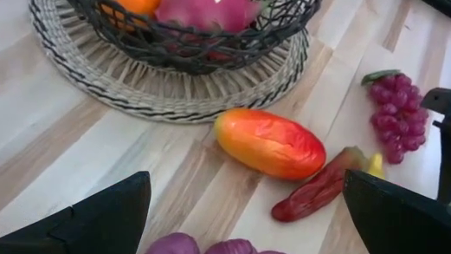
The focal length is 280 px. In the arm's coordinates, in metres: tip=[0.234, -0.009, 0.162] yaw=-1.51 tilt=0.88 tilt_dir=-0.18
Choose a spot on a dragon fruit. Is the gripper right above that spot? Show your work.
Dragon fruit: pixel (206, 3)
Going straight down, the gripper lands at: (188, 236)
Error right in the picture ≈ -0.006 m, ignoring height (the point only appears right of the landing spot because of the viewpoint)
Error up in the picture ≈ 0.200 m
Picture right, in the arm's axes = (cos(yaw), sin(yaw)) = (cos(-1.51), sin(-1.51)) = (0.061, -0.998)
Picture up, in the arm's axes = (-sin(yaw), cos(yaw)) = (0.998, 0.061)
Move = error right · picture right + error up · picture up = -0.006 · (0.061, -0.998) + 0.200 · (0.998, 0.061) = (0.199, 0.018) m
Target = tip + move = (0.234, -0.009) + (0.199, 0.018) = (0.433, 0.009) m
Length of the move = √(0.199² + 0.018²) = 0.200 m
Lined up (within 0.02 m)? 0.200 ≥ 0.02, so no
